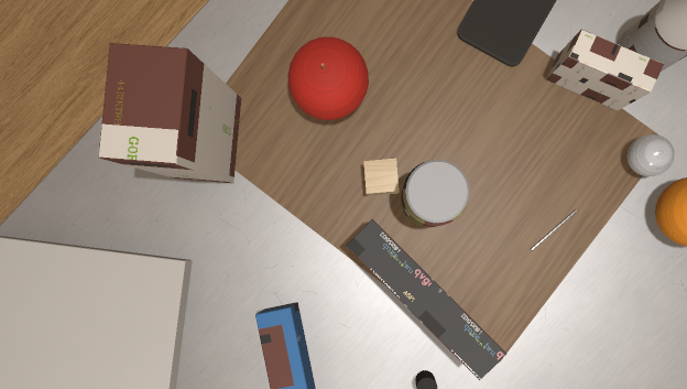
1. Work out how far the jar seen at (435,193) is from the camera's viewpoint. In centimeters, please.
48.2 cm
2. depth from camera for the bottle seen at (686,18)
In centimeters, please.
46.9 cm
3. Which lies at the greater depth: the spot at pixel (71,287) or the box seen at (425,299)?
the spot at pixel (71,287)
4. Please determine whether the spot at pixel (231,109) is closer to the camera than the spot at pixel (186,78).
no
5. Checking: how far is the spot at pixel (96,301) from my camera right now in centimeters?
59.5 cm
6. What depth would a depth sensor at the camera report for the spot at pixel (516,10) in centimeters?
59.2 cm
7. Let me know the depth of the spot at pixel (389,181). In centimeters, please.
56.5 cm
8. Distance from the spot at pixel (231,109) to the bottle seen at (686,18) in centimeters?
42.9 cm
